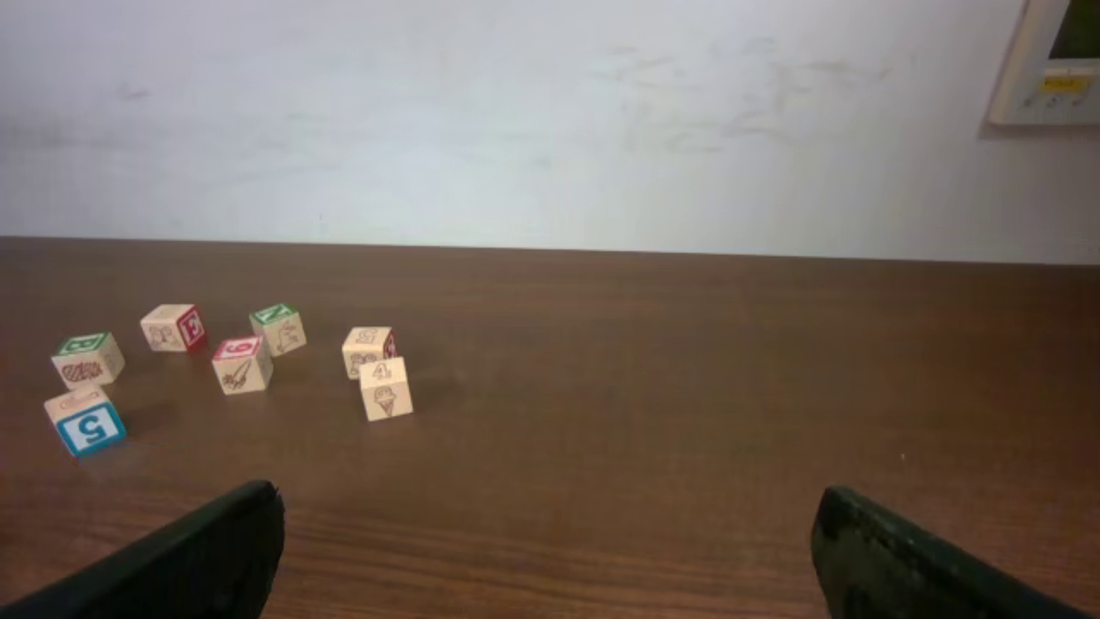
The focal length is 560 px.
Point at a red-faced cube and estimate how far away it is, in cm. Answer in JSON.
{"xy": [239, 365], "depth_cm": 40.5}
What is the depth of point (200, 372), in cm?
43.9
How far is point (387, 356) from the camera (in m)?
0.422
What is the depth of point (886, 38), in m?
0.499
